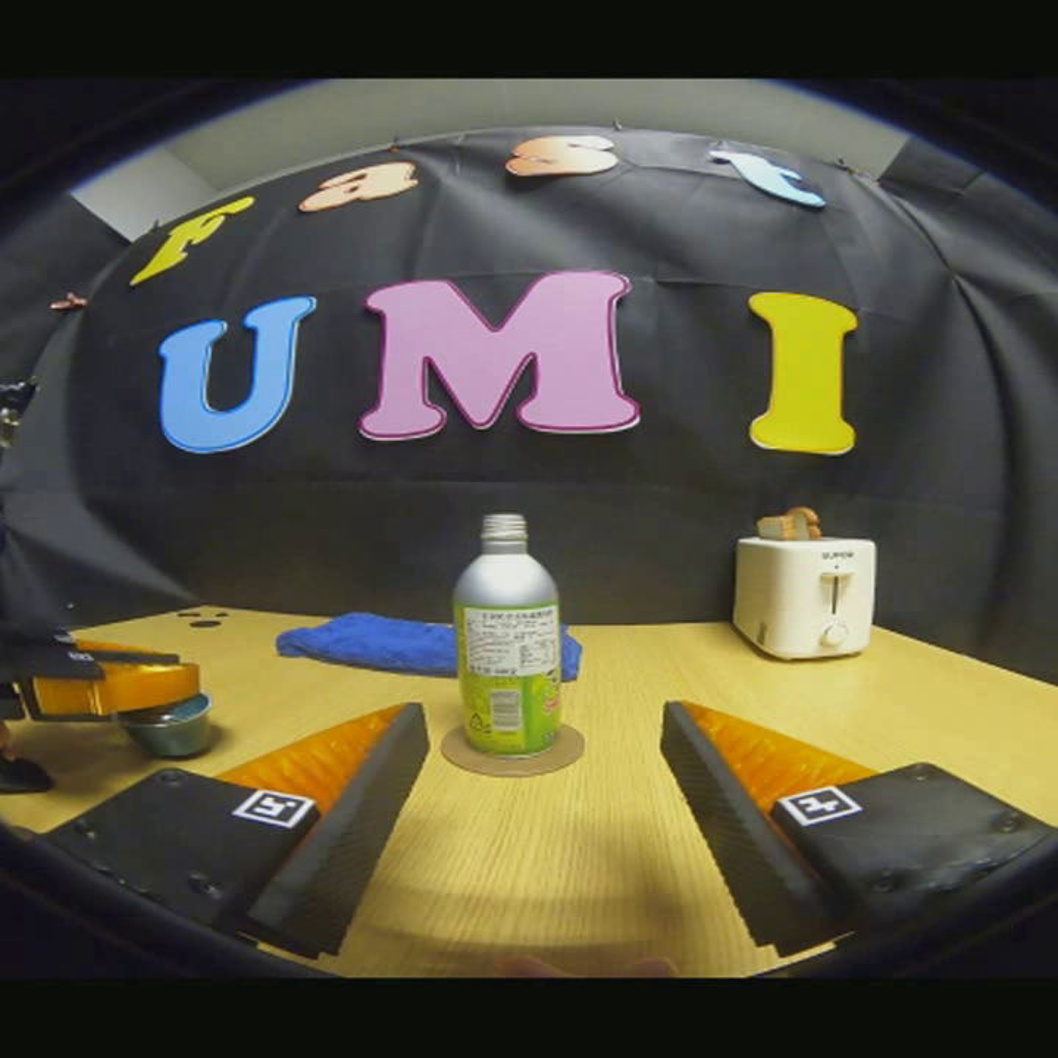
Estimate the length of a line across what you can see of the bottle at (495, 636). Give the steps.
Physical size ≈ 6.5 cm
Opposite edges: (455, 638), (563, 633)
Size in the image = √((563 - 455)² + (638 - 633)²) = 108 px
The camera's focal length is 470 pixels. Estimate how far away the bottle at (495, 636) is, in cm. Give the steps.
Depth = focal length × physical size / size in the image = 470 × 6.5 / 108 = 28.3 cm
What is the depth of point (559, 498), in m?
0.623
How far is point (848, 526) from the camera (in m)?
0.593
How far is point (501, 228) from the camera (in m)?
0.542
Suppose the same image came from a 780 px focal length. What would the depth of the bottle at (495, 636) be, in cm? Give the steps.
Depth = focal length × physical size / size in the image = 780 × 6.5 / 108 = 46.9 cm
